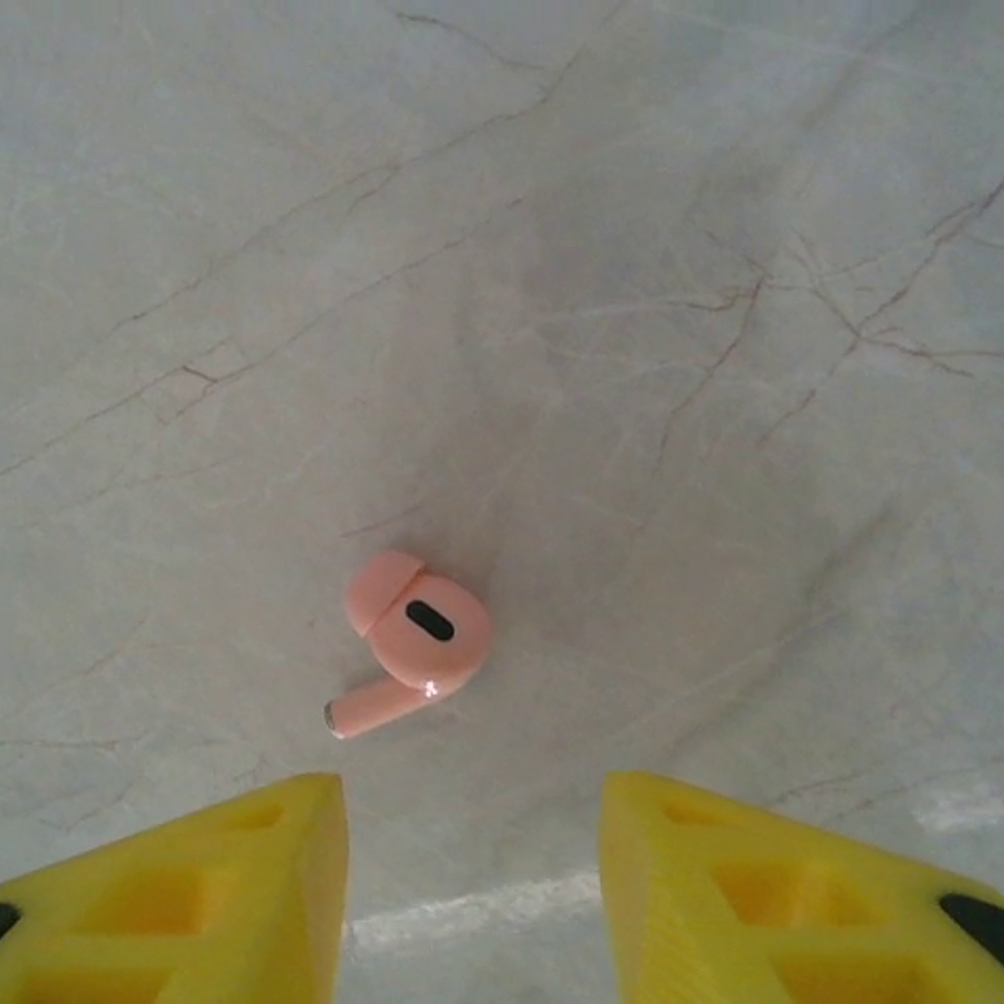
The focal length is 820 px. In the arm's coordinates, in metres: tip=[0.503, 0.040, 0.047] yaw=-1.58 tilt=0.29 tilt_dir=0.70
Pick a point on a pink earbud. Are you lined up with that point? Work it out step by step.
Pink earbud: pixel (421, 626)
Spot straight below the gripper: (507, 693)
Offset right in the image ≈ -0.009 m
Offset up in the image ≈ 0.015 m
Image right, in the arm's axes = (cos(yaw), sin(yaw)) = (cos(-1.58), sin(-1.58)) = (-0.009, -1.000)
Image up, in the arm's axes = (-sin(yaw), cos(yaw)) = (1.000, -0.009)
Move = offset right × image right + offset up × image up = -0.009 × (-0.009, -1.000) + 0.015 × (1.000, -0.009) = (0.015, 0.009) m
Goal = tip + move = (0.503, 0.040) + (0.015, 0.009) = (0.518, 0.049) m
Distance to move = √(0.015² + 0.009²) = 0.017 m
Lined up (within 0.02 m)? 0.017 < 0.02, so yes
